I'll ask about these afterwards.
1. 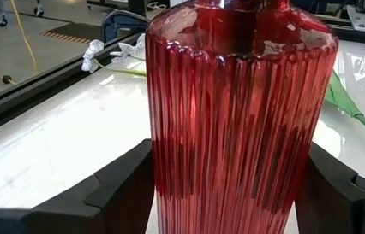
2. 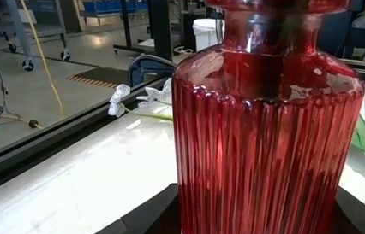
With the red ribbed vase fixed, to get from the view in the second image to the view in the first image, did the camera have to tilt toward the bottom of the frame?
Yes.
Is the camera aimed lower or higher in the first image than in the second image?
Lower.
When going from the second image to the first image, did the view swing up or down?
Down.
